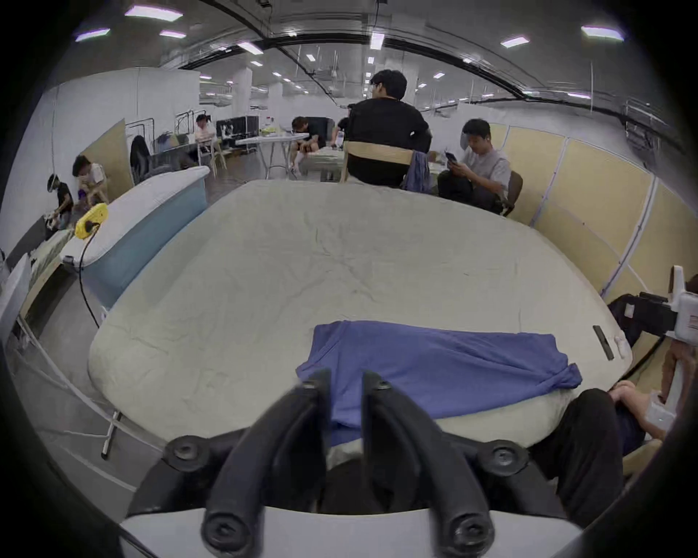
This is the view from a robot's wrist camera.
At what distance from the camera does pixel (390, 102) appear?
Approximately 91.9 cm.

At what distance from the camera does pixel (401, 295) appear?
Approximately 43.3 cm.

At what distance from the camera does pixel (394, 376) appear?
Approximately 26.4 cm.

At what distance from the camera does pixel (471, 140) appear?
Approximately 112.5 cm.

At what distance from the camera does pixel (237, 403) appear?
Approximately 23.3 cm.

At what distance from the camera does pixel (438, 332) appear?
Approximately 34.0 cm.

